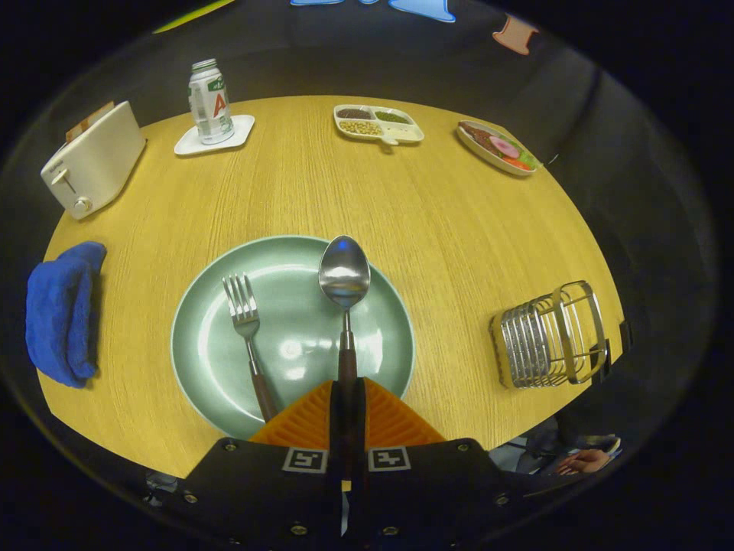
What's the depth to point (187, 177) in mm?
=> 273 millimeters.
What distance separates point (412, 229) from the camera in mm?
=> 294 millimeters.
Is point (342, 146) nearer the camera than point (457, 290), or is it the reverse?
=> Point (457, 290).
